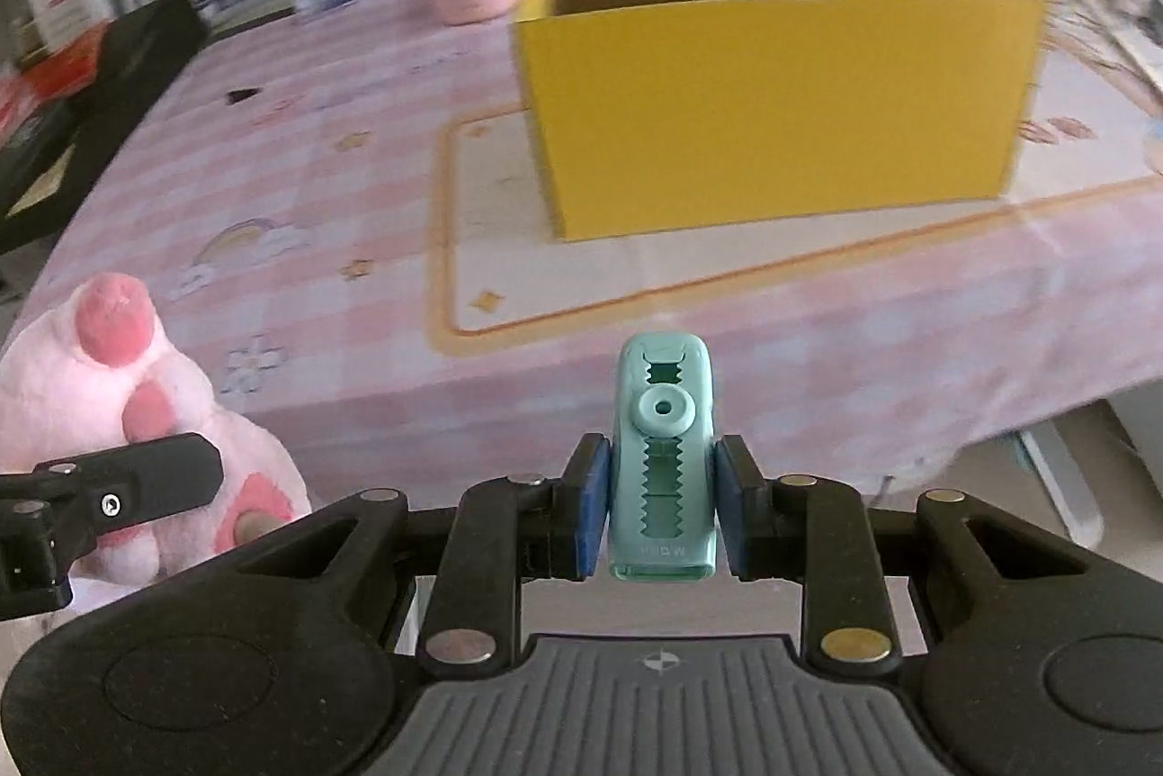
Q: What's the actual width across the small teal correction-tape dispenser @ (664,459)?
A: 19 mm
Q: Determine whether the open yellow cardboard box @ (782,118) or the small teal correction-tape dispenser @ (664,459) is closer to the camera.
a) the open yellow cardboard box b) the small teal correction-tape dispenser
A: b) the small teal correction-tape dispenser
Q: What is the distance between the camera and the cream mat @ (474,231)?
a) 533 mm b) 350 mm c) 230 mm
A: b) 350 mm
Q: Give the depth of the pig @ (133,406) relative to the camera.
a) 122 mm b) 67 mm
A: a) 122 mm
